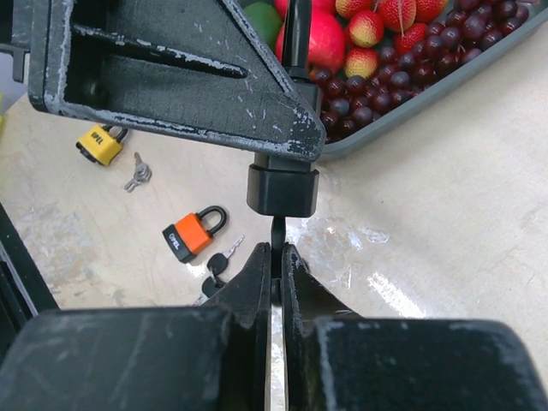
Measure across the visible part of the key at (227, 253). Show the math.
Physical size: about 5.4 cm
Edge pixels: (210, 271), (244, 237)
Size in pixels = sqrt((244 - 210)^2 + (271 - 237)^2) = 48 px
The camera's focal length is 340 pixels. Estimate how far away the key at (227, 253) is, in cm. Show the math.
Depth = focal length * physical size / size in pixels = 340 * 5.4 / 48 = 38.3 cm
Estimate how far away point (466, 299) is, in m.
0.310
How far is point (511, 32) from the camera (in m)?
0.307
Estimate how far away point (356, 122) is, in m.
0.330
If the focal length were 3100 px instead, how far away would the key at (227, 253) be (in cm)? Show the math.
Depth = focal length * physical size / size in pixels = 3100 * 5.4 / 48 = 348.8 cm
